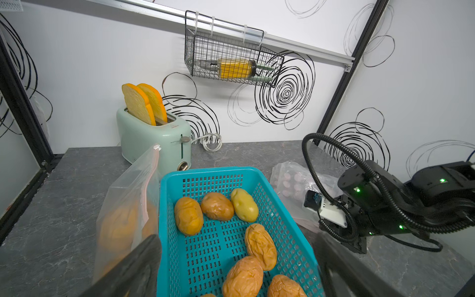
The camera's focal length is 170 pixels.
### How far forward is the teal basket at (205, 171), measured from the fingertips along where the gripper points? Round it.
Roughly 30 cm.

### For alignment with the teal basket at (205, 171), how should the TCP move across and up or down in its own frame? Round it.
Left by 8 cm; down by 15 cm.

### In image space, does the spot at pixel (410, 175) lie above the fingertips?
Yes.

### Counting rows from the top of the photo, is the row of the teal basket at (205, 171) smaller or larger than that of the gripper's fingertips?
Smaller.

